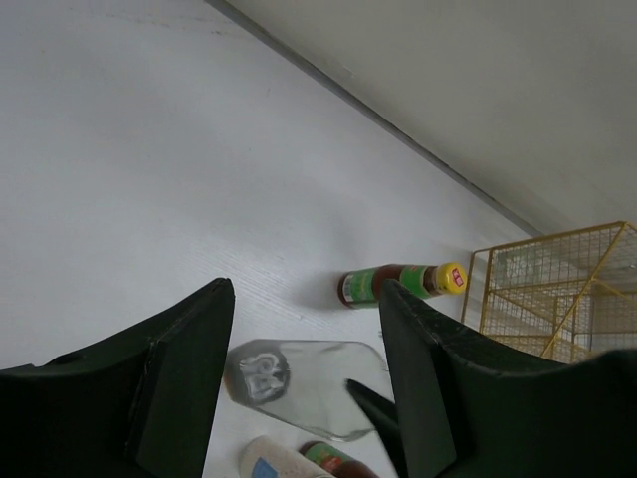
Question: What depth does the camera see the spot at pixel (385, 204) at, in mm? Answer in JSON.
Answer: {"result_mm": 603}

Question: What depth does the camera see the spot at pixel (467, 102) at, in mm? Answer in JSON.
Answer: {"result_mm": 564}

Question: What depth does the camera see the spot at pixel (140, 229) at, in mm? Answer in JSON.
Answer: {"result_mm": 426}

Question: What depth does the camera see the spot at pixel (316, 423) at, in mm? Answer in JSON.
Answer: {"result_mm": 484}

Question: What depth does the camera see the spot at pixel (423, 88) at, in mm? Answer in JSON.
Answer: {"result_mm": 566}

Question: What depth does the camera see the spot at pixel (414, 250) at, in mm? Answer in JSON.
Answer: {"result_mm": 616}

